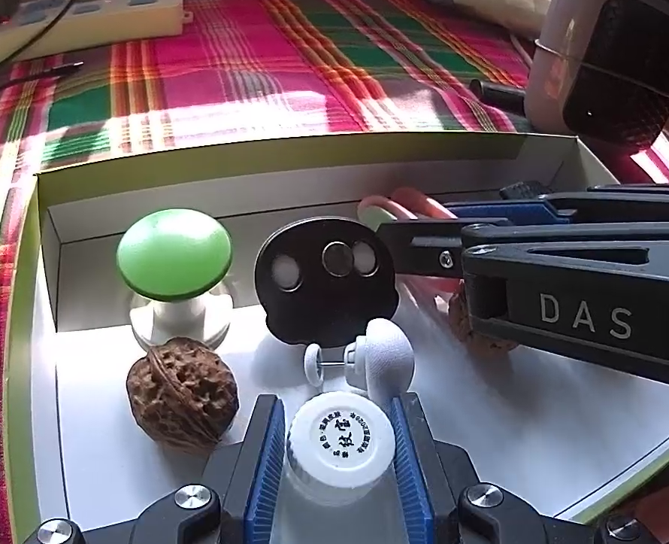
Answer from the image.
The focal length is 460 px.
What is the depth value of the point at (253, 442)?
Roughly 9.6 cm
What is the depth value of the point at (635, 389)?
Roughly 15.6 cm
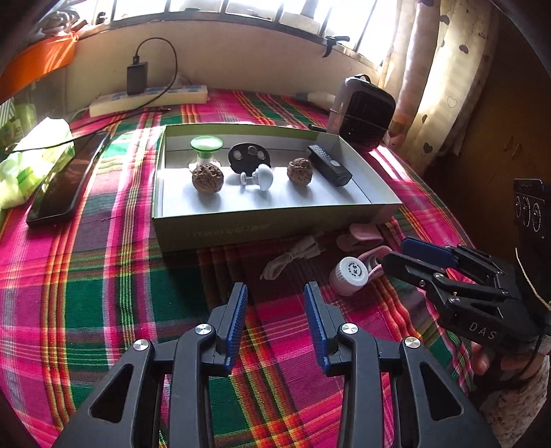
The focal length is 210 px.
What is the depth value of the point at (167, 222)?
Roughly 11.7 cm
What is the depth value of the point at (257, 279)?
Roughly 14.8 cm
